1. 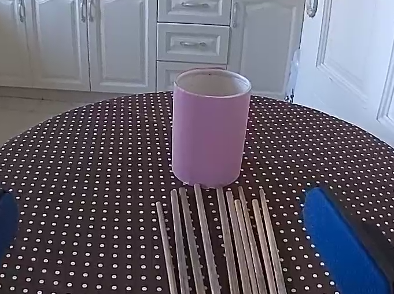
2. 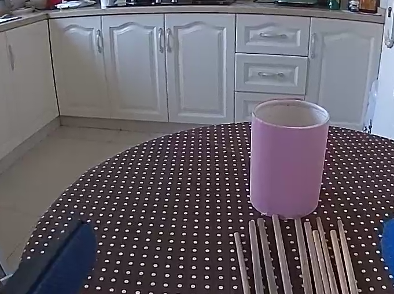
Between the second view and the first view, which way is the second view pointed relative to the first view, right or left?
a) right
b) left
b) left
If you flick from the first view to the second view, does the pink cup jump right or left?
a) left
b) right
b) right
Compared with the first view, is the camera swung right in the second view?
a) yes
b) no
b) no
